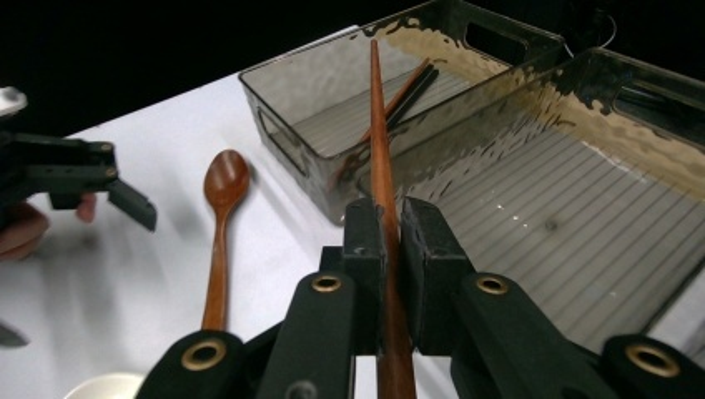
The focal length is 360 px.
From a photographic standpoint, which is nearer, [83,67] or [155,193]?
[155,193]

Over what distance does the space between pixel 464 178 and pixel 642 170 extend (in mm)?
152

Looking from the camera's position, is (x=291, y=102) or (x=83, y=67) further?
(x=83, y=67)

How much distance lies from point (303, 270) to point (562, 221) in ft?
0.668

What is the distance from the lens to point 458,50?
430 millimetres

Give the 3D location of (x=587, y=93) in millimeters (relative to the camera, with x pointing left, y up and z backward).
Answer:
(-218, 98, -330)

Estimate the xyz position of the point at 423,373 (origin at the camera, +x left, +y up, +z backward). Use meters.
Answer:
(-0.043, -0.104, -0.217)

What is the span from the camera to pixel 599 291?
0.784ft

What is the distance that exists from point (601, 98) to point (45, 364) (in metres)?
0.483

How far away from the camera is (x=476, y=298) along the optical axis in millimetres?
65

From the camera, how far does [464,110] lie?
29.3 centimetres

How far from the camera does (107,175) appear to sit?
0.815 feet

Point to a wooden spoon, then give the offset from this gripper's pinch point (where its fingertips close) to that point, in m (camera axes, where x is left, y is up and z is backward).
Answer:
(223, 206), offset (0.118, 0.003, -0.194)

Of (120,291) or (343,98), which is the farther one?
(343,98)

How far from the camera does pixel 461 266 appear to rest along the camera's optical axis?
7.3cm

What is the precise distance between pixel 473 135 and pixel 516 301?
232 mm

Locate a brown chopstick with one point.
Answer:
(378,125)

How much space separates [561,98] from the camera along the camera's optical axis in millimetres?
331

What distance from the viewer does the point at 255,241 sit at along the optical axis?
11.59 inches
